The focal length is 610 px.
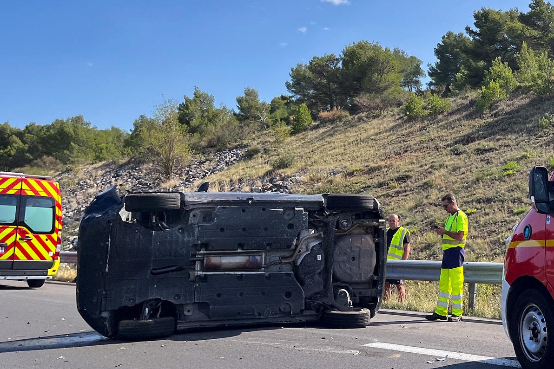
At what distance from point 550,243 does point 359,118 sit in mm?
41643

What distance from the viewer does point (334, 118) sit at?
48299 millimetres

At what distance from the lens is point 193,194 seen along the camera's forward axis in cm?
658

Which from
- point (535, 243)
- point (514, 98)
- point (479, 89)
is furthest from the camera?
point (479, 89)

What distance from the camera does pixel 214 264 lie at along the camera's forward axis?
21.8ft

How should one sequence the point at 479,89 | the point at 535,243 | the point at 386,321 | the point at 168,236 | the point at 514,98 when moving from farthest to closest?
the point at 479,89 > the point at 514,98 > the point at 386,321 > the point at 168,236 > the point at 535,243

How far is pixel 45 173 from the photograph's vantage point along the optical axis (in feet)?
183

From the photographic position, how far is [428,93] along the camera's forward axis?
4934 cm

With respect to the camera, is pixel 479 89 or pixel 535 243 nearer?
pixel 535 243

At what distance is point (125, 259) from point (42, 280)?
9.32 meters

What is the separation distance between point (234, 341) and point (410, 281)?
6538 mm

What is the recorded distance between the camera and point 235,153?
46652mm

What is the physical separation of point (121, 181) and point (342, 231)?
39.3 metres

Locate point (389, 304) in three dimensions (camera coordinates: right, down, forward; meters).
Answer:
(1.84, 1.97, 9.96)

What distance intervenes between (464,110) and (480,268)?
2988 cm

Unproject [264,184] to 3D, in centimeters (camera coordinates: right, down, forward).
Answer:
(-70, 0, 3325)

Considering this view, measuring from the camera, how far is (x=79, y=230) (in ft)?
20.6

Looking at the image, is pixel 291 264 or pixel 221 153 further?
pixel 221 153

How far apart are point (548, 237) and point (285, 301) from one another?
3.11 m

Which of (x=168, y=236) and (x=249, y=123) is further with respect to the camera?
(x=249, y=123)

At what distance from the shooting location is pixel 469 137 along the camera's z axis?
3099 cm

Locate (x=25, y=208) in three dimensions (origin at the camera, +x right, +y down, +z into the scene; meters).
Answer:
(-5.87, 0.56, 14.20)

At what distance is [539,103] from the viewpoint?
3244 centimetres
